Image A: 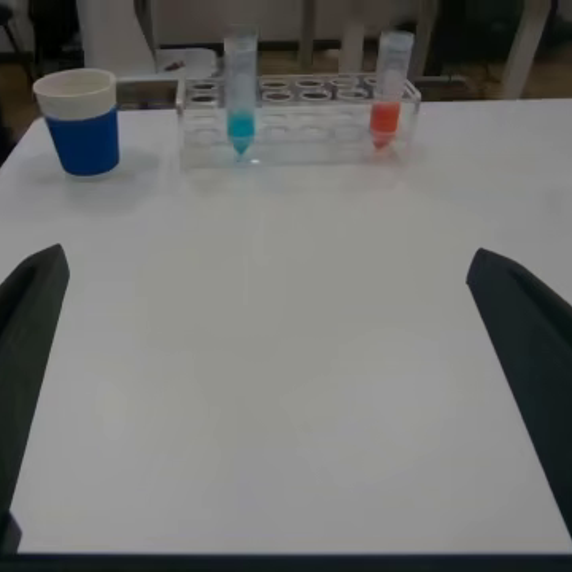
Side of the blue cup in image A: left.
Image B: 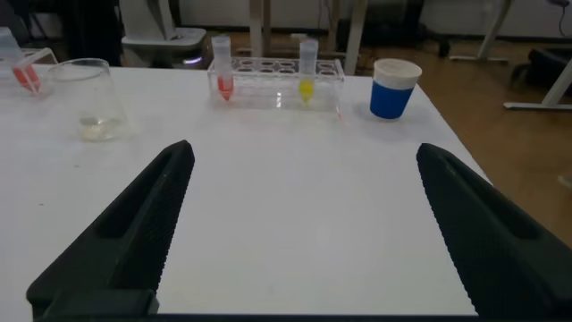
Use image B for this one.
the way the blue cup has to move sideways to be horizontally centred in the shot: left.
